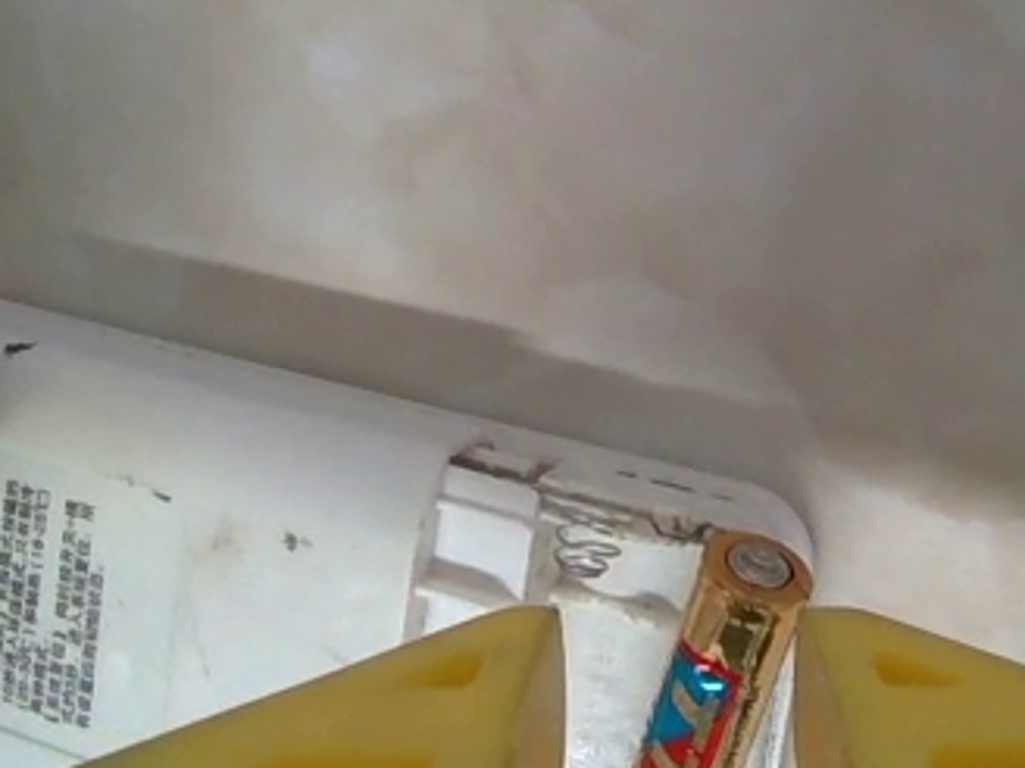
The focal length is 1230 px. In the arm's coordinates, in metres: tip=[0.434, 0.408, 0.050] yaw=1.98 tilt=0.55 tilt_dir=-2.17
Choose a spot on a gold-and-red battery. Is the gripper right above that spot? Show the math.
Gold-and-red battery: at (751, 588)
Spot straight below the gripper: (748, 590)
Gap right in the image ≈ 0.000 m
Gap up in the image ≈ 0.000 m
Image right, in the arm's axes = (cos(yaw), sin(yaw)) = (cos(1.98), sin(1.98)) = (-0.398, 0.917)
Image up, in the arm's axes = (-sin(yaw), cos(yaw)) = (-0.917, -0.398)
Move = gap right × image right + gap up × image up = 0.000 × (-0.398, 0.917) + 0.000 × (-0.917, -0.398) = (0.000, 0.000) m
Target = tip + move = (0.434, 0.408) + (0.000, 0.000) = (0.434, 0.408) m
Distance to move = √(0.000² + 0.000²) = 0.000 m
Lined up (within 0.02 m)? 0.000 < 0.02, so yes
